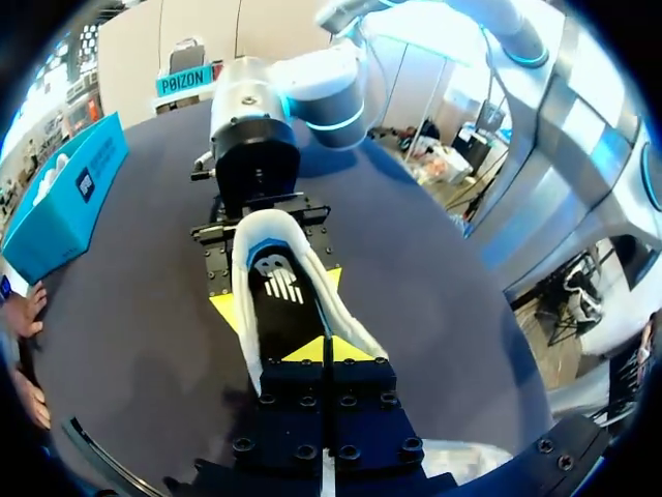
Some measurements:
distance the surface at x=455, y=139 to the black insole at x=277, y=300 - 265.9 centimeters
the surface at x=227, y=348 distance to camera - 18.6 centimeters
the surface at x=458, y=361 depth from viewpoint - 20.7 centimeters
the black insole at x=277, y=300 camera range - 17.8 centimeters
